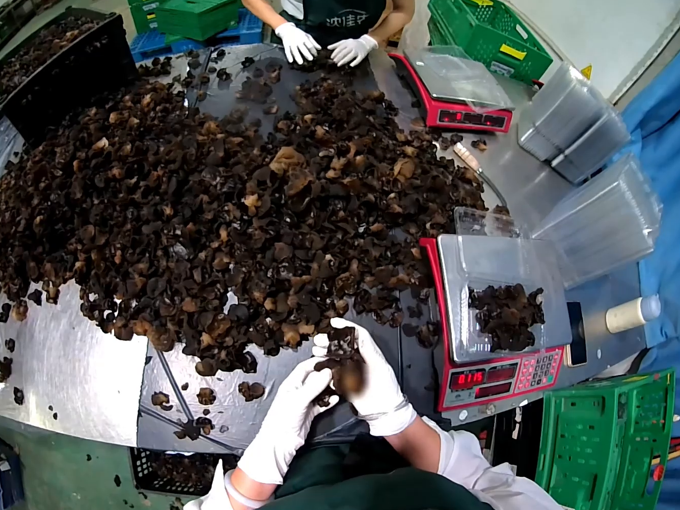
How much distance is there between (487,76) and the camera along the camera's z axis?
2.526 feet

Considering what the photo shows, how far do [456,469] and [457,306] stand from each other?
25.5 cm

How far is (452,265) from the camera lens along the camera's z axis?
50.9 cm

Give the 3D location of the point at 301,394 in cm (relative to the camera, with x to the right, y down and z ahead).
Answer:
(-4.7, 17.3, 36.1)

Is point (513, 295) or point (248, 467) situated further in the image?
point (513, 295)

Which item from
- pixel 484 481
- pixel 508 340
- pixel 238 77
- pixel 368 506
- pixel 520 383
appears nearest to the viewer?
pixel 368 506

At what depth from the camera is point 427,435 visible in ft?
1.13

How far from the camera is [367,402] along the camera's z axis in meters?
0.37

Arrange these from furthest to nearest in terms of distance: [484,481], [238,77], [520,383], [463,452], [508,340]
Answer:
[238,77], [520,383], [508,340], [463,452], [484,481]

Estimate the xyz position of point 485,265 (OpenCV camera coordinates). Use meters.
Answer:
(0.263, 0.014, 0.525)

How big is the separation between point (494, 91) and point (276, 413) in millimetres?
955

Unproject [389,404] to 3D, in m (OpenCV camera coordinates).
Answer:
(0.064, 0.186, 0.359)

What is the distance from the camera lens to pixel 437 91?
70.4 cm

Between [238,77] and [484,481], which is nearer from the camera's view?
[484,481]

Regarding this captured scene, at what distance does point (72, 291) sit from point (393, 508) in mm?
700

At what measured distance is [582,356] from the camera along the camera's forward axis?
1.991ft

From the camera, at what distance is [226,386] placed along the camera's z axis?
18.99 inches

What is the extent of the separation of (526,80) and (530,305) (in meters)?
1.23

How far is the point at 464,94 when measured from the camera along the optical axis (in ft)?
2.40

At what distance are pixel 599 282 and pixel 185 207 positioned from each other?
1.12 metres

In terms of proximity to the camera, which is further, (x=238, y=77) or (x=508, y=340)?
(x=238, y=77)

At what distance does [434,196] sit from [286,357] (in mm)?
461

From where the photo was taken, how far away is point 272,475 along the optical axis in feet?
1.00
